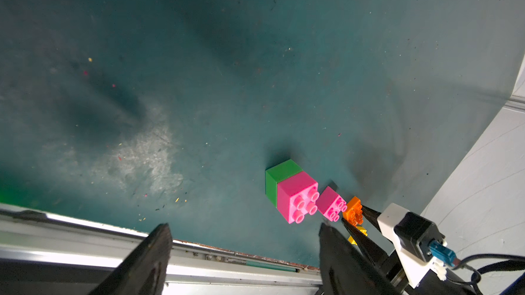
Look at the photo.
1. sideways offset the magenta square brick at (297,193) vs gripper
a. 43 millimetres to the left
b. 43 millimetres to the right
b
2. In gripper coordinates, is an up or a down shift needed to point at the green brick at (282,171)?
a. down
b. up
a
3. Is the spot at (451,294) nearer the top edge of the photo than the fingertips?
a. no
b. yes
a
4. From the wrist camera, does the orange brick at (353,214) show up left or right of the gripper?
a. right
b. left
a
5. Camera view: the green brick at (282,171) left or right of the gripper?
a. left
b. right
b
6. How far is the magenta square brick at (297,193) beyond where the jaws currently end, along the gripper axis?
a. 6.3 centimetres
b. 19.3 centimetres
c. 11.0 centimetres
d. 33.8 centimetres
a
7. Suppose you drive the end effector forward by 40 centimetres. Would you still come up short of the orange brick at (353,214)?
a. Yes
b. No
b
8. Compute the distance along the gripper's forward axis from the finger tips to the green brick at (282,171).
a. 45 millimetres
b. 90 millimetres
b
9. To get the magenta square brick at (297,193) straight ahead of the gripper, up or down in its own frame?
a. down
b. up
a
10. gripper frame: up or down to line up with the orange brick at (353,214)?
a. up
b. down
b
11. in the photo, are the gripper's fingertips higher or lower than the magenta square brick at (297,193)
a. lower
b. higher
a
